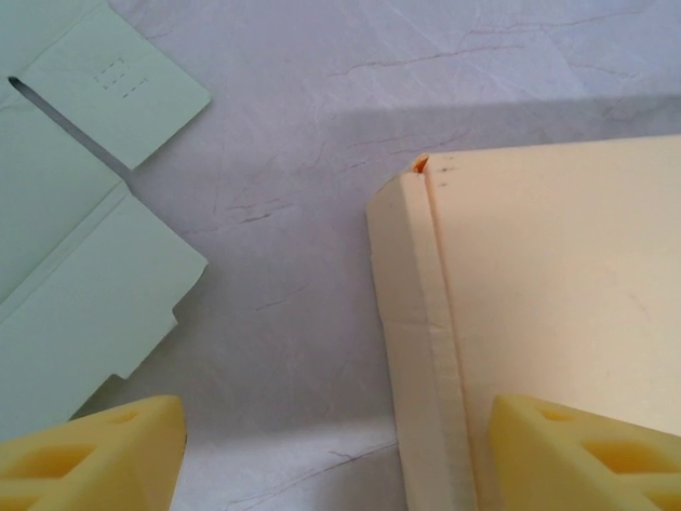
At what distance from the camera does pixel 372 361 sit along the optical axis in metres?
0.14

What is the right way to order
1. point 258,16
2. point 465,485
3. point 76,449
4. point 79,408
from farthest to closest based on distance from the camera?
point 258,16
point 79,408
point 465,485
point 76,449

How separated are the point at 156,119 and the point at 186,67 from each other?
0.02 m

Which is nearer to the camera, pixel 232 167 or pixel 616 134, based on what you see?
pixel 232 167

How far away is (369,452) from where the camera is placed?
13.1cm

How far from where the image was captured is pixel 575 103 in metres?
0.16

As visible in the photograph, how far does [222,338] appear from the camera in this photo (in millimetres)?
127

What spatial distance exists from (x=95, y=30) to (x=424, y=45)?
0.11m

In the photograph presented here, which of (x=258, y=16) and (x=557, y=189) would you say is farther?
(x=258, y=16)

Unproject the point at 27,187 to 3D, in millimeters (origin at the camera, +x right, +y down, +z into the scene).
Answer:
(-92, -20, 121)

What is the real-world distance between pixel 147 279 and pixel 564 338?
11.4cm

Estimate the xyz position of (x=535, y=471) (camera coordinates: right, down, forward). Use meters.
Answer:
(0.035, 0.038, 0.075)

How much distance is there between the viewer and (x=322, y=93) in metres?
0.14

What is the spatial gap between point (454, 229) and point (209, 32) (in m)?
0.10

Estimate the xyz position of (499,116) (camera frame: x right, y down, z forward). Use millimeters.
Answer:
(57, -50, 151)

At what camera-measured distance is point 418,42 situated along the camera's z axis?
14.9 cm

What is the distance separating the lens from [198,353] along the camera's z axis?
4.95 inches

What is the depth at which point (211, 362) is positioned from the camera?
0.13 meters

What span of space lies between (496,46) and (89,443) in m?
0.17

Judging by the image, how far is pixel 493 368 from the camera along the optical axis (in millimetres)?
97

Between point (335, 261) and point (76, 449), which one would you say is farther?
point (335, 261)

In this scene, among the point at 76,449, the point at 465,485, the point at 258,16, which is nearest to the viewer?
the point at 76,449

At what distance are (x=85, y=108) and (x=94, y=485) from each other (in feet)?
0.36
